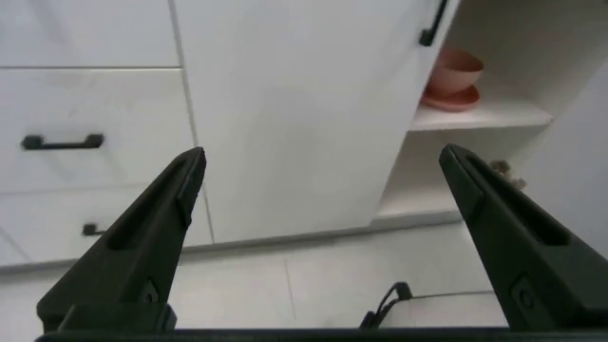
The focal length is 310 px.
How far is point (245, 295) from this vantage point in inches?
29.62

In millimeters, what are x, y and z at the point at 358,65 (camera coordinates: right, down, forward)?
(84, -168, 476)

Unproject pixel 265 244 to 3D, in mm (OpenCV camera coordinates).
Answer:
(-103, 187, 846)

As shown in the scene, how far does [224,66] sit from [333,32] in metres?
0.159

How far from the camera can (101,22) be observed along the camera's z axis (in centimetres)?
37.3

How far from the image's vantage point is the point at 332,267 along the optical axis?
32.73 inches

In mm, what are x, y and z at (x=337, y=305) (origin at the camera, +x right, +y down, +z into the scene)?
(84, 319, 765)

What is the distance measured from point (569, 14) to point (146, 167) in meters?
0.897

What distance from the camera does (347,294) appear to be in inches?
30.98

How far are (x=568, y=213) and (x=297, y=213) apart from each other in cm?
61.5

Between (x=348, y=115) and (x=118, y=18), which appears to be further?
(x=348, y=115)

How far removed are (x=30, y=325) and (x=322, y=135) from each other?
0.731 meters

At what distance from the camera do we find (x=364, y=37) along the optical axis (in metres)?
0.447

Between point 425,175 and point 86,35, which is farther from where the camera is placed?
point 425,175

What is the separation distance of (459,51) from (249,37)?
55.7cm

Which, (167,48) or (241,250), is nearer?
(167,48)

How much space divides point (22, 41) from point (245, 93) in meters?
0.271

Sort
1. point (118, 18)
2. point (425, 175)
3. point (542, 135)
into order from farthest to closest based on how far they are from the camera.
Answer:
1. point (425, 175)
2. point (542, 135)
3. point (118, 18)

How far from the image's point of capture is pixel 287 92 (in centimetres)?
48.4

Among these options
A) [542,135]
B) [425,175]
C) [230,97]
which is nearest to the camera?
[230,97]

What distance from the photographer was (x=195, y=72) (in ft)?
1.426

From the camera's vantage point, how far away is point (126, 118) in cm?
46.2

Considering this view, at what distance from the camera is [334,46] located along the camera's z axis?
44.7 centimetres
